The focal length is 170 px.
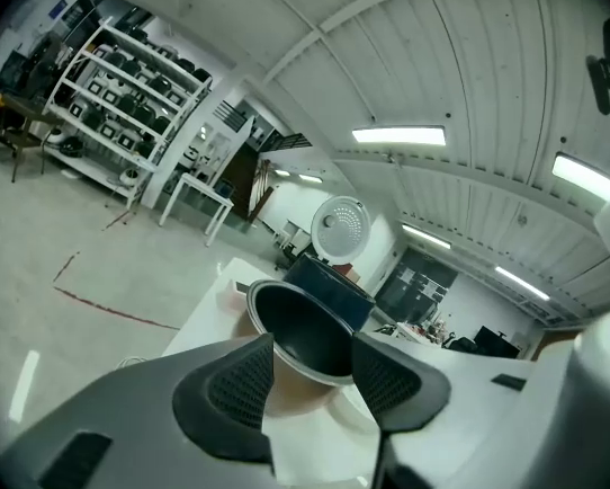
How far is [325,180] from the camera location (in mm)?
4890

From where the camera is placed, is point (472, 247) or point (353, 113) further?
point (472, 247)

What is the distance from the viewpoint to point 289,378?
0.16m

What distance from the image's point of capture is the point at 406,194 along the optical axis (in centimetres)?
306.2

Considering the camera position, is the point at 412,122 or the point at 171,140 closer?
the point at 412,122

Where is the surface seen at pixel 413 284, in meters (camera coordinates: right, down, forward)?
(3.139, 1.150, 4.294)

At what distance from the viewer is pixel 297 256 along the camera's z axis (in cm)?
371.3

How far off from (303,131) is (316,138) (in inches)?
12.95

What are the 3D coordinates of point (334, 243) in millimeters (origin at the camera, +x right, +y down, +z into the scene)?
(115, -2, 647)

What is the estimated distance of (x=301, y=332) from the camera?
0.34 metres

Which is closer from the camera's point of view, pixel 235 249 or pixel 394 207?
pixel 235 249

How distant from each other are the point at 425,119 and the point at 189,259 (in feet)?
10.51

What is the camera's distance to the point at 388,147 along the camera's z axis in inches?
90.42

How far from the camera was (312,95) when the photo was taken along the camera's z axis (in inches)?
87.25

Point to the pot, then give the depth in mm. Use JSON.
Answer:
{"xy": [306, 329], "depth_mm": 338}

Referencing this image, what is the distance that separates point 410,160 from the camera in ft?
7.02

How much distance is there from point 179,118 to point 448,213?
4.65 meters

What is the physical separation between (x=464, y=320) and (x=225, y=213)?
227.51 inches
